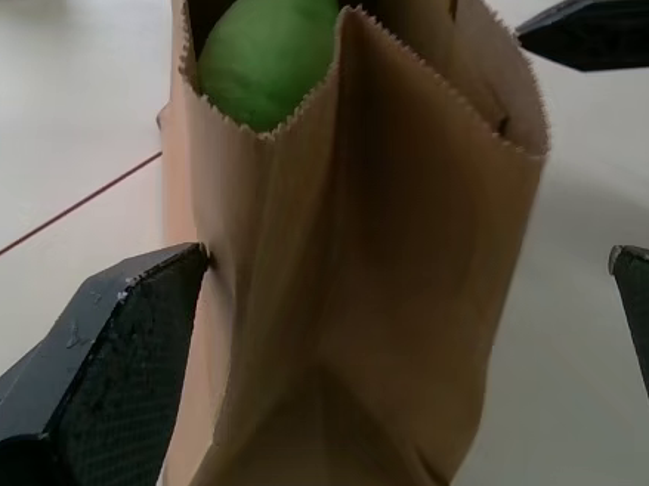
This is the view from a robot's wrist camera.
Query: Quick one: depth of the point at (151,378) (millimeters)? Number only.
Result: 76
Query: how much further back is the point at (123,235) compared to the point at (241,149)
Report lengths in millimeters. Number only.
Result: 176
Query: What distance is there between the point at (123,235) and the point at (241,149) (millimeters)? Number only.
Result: 191
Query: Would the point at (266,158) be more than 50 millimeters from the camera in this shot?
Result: yes
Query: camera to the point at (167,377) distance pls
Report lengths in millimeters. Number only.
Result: 81
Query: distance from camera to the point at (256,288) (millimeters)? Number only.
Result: 90
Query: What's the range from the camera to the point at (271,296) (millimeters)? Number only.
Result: 93
